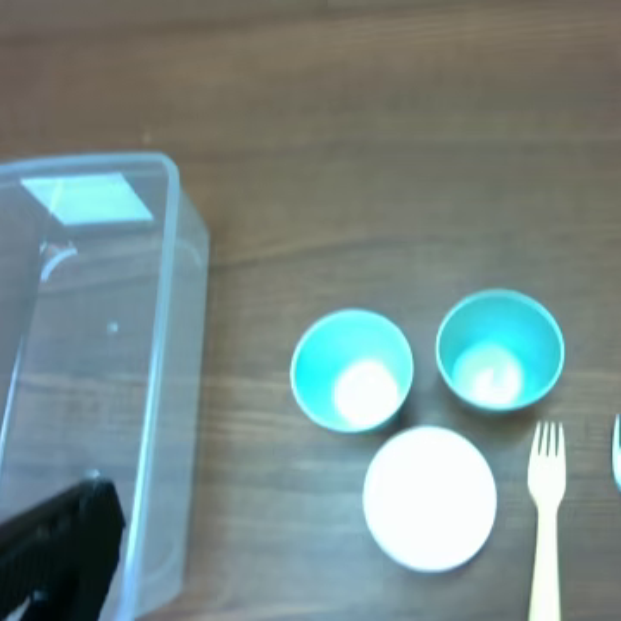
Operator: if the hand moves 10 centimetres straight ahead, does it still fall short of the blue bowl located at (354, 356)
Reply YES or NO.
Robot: YES.
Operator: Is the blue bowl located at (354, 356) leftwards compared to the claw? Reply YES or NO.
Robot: YES.
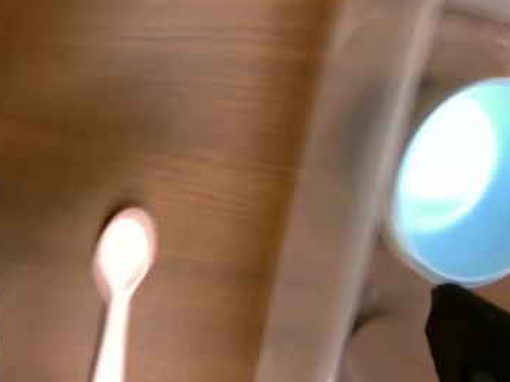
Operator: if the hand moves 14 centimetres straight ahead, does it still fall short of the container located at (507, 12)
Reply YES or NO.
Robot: YES.
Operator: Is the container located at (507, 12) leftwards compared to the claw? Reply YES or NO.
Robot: NO.
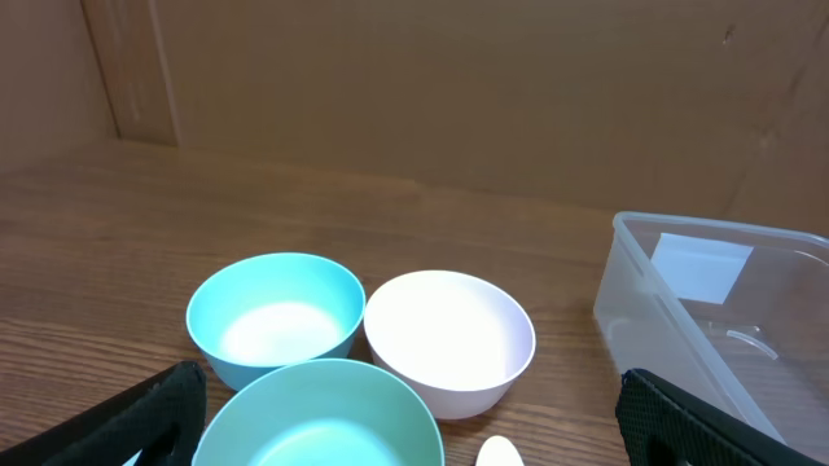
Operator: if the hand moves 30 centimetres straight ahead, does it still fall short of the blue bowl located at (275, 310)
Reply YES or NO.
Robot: NO.
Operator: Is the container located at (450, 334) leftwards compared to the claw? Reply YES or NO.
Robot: NO.
